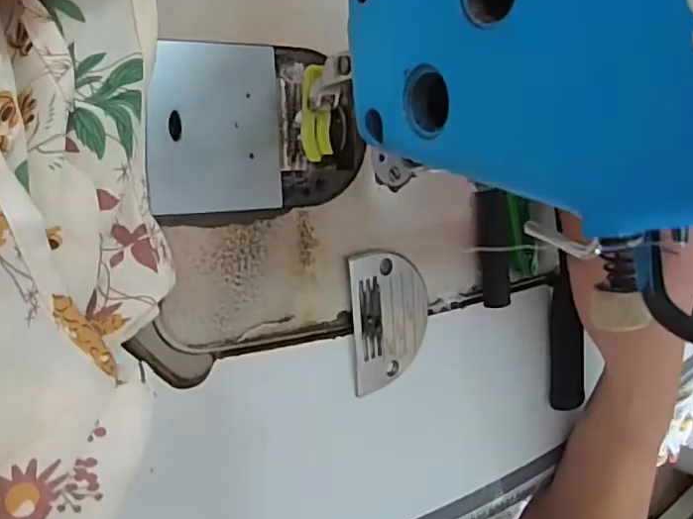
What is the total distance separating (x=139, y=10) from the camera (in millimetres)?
192

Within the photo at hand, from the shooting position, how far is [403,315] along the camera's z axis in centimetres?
27.5

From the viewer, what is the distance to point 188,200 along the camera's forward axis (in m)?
0.213

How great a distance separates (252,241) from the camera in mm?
230

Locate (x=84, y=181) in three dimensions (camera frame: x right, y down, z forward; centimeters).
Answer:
(-8.0, -2.3, 17.4)

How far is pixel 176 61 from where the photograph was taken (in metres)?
0.204

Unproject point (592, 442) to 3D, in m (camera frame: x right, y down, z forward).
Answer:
(0.153, 0.113, 0.339)

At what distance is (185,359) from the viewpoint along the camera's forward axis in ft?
0.714

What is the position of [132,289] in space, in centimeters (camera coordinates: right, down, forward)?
(-6.9, 1.1, 19.0)

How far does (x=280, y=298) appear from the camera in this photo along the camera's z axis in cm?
24.0

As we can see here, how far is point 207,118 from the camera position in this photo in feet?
0.704

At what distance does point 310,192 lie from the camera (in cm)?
24.6
